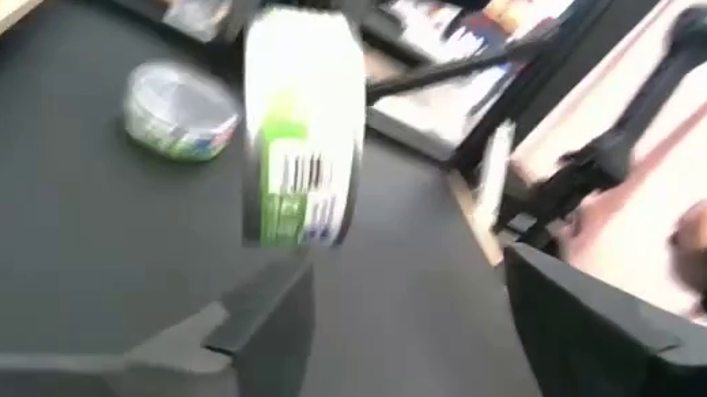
Which is the closer of the two, pixel [570, 381] or pixel [45, 332]?
Answer: pixel [570, 381]
the depth at pixel [4, 49] in meters? Just the number.
Answer: 0.322
Estimate the camera's range to pixel [52, 25]. (in meters) Just the number.
Answer: 0.374
